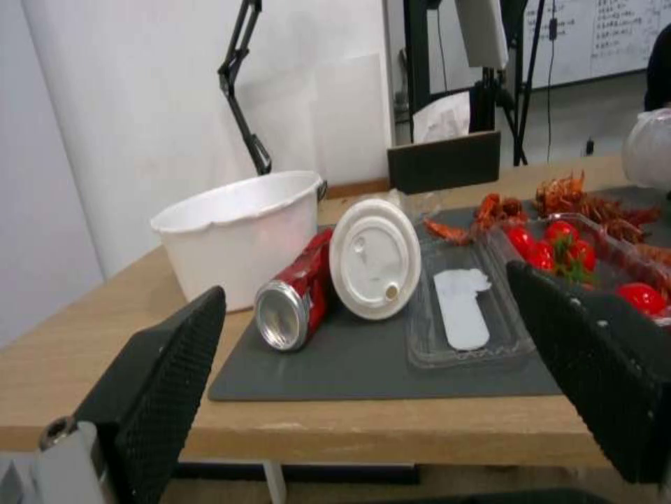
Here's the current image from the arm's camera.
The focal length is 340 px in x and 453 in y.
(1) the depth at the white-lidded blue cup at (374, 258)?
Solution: 33.0 centimeters
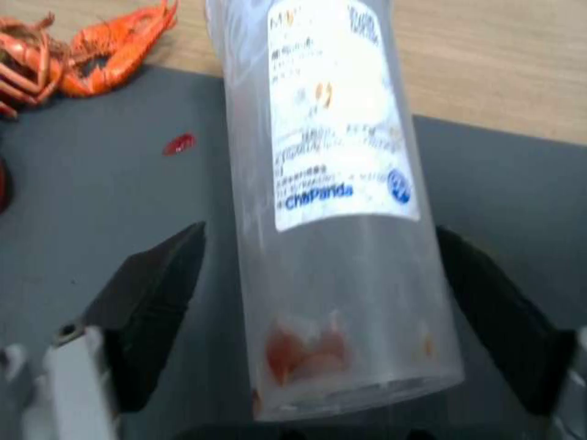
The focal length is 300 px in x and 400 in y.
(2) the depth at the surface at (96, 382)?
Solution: 6.2 centimeters
